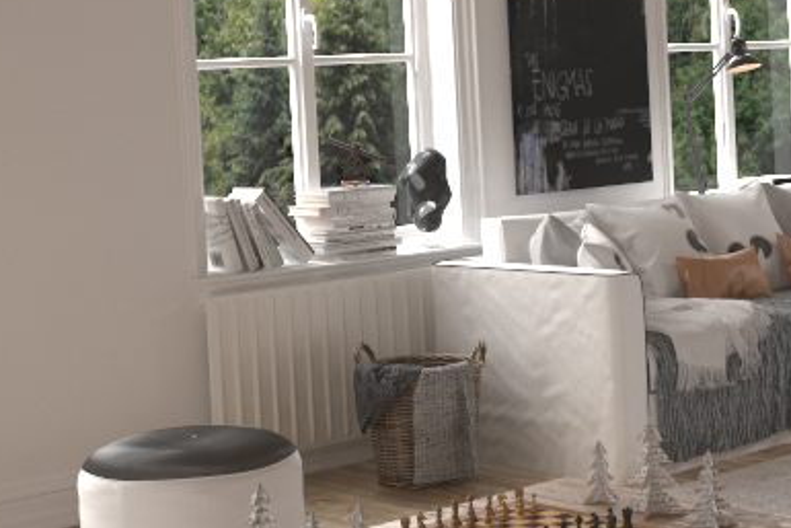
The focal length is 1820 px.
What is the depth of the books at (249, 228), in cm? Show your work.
Opposite edges: (233, 203), (264, 265)
True span ≈ 21.9 cm
Apparent span = √((264 - 233)² + (265 - 203)²) = 69 px
Distance = focal length · true span / apparent span = 1820 · 21.9 / 69 = 577.7 cm
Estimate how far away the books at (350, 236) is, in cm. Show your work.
Opposite edges: (308, 238), (395, 236)
True span ≈ 29.1 cm
Apparent span = √((395 - 308)² + (238 - 236)²) = 87 px
Distance = focal length · true span / apparent span = 1820 · 29.1 / 87 = 608.8 cm
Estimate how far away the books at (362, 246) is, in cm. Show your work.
Opposite edges: (316, 254), (399, 240)
True span ≈ 28.1 cm
Apparent span = √((399 - 316)² + (254 - 240)²) = 84 px
Distance = focal length · true span / apparent span = 1820 · 28.1 / 84 = 608.8 cm
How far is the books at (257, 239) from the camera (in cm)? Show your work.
Opposite edges: (246, 203), (271, 266)
True span ≈ 21.6 cm
Apparent span = √((271 - 246)² + (266 - 203)²) = 68 px
Distance = focal length · true span / apparent span = 1820 · 21.6 / 68 = 578.1 cm
